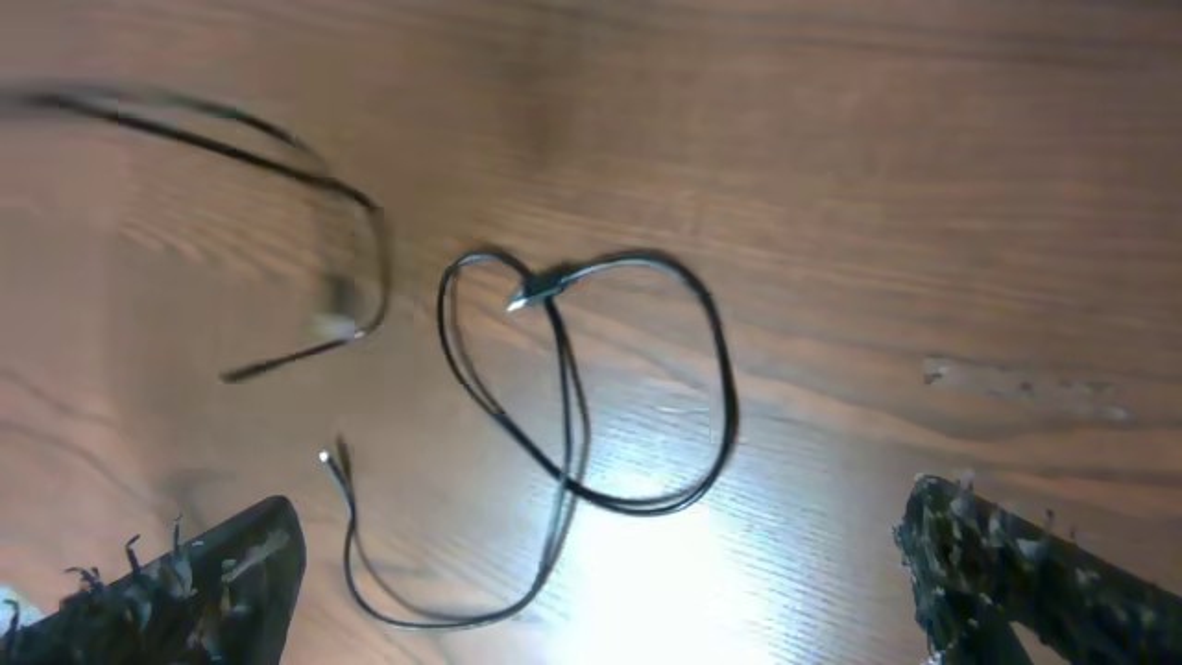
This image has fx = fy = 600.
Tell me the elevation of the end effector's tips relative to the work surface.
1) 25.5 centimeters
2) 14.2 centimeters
1)
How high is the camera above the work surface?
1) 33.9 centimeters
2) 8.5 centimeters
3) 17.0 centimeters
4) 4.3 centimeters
1)
